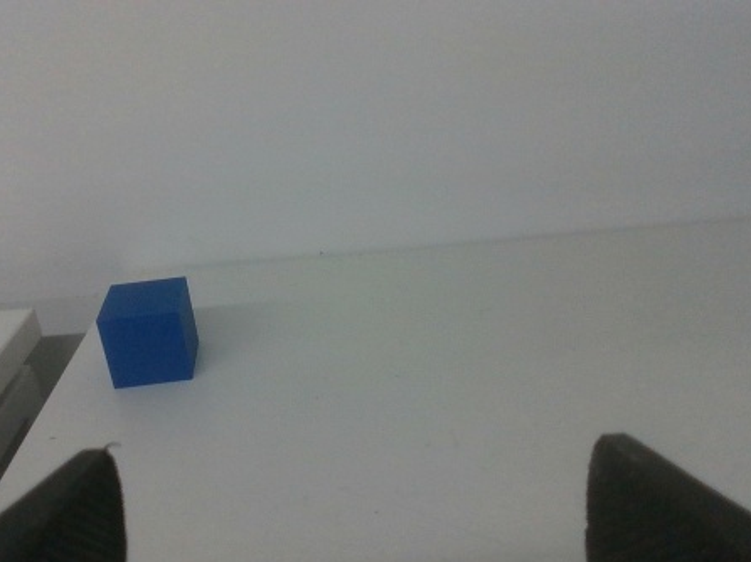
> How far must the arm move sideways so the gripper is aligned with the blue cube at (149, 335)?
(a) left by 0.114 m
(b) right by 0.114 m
a
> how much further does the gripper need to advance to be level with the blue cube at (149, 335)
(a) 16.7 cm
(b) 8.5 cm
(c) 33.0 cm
c
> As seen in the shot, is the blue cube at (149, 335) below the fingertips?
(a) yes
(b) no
b
